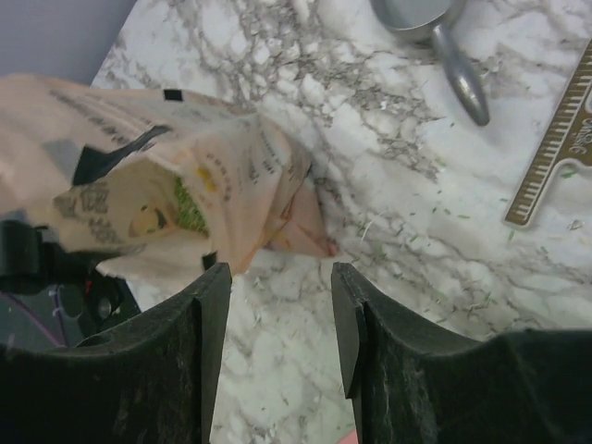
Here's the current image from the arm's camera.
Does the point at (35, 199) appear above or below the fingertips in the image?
Above
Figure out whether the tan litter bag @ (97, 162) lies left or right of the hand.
Left
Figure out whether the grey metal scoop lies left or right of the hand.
Right
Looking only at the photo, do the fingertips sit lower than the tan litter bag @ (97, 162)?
Yes
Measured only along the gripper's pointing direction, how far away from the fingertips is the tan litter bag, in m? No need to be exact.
Roughly 0.08 meters
